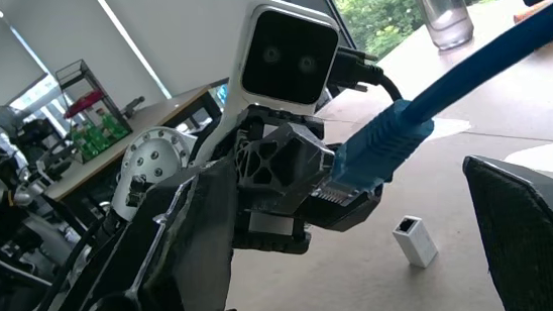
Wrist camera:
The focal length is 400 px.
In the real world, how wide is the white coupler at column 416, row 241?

2.2 cm, roughly.

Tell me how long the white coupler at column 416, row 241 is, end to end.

Somewhere around 3.7 cm.

